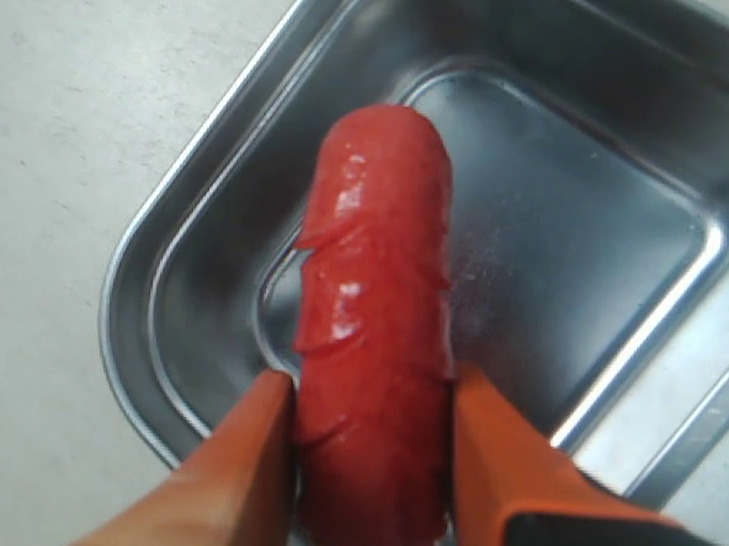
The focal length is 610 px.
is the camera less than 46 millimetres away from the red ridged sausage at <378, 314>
nope

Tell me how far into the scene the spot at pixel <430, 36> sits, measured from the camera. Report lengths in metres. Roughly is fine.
0.19 metres.

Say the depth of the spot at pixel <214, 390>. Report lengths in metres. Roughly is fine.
It's roughly 0.17 metres from the lens.

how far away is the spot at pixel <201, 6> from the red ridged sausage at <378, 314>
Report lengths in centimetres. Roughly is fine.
18 centimetres

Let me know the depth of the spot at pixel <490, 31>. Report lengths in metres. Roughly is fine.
Looks like 0.18 metres.

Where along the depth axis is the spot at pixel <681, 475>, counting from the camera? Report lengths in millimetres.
Roughly 130 millimetres.

